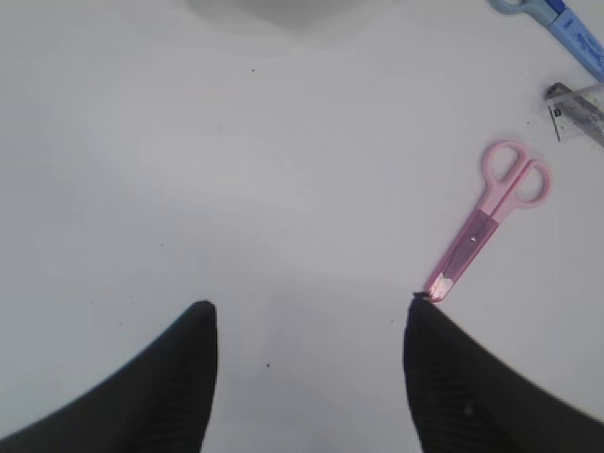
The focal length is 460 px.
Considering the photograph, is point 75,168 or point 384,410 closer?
point 75,168

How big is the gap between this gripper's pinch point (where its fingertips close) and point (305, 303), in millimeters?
181

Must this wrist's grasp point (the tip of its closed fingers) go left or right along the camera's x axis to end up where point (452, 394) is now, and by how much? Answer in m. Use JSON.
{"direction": "right", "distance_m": 0.026}

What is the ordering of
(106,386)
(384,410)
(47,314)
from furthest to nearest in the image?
1. (384,410)
2. (47,314)
3. (106,386)

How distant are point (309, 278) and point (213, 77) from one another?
0.462ft

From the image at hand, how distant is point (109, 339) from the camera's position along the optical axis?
28.3 cm

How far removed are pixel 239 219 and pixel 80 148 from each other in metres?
0.103

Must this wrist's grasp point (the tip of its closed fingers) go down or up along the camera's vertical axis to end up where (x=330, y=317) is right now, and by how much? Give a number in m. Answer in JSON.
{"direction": "down", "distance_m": 0.038}

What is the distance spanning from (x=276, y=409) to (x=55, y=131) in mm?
218

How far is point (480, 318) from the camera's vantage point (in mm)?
316

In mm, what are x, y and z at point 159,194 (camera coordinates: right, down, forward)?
(-88, -10, 287)

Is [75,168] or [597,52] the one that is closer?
[75,168]

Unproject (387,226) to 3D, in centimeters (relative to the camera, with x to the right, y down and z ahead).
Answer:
(5.7, 1.1, 30.7)

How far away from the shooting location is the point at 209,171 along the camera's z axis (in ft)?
0.955

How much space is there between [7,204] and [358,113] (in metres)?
0.220

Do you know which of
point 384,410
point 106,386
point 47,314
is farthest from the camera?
point 384,410

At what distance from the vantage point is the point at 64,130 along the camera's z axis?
0.279 meters

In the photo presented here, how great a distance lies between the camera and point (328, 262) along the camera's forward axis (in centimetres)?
30.2

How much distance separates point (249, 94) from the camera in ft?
0.966

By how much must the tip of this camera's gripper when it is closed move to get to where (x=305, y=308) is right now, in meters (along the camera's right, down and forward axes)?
(0.000, 0.031, 0.179)

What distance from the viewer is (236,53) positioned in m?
0.293

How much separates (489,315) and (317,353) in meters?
0.120

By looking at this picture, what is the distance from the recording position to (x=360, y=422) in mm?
305

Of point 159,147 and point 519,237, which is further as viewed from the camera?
point 519,237

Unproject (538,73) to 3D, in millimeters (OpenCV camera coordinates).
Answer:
(162, -95, 322)

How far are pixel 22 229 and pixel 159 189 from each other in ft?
0.269

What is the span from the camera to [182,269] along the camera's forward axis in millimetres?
289
